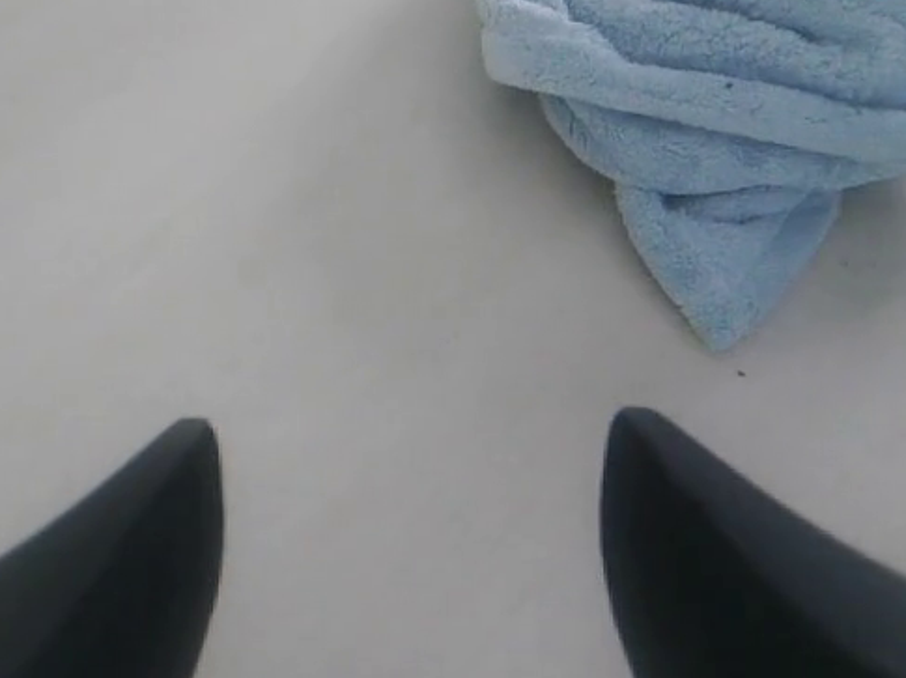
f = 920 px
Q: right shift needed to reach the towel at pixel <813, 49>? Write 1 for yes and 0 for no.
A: 1
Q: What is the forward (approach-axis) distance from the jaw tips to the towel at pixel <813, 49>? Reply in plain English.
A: Along where the gripper points, the separation between its tips and the towel at pixel <813, 49> is 20.9 centimeters.
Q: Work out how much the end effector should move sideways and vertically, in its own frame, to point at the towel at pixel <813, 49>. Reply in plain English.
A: To center the towel at pixel <813, 49> on the tool axis, the gripper moves 12.9 centimeters to the right and 3.5 centimeters up.
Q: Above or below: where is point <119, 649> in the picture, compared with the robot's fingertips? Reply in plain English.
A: In the picture, point <119, 649> is below the robot's fingertips.
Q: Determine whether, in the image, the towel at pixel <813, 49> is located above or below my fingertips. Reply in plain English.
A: In the image, the towel at pixel <813, 49> is above the fingertips.
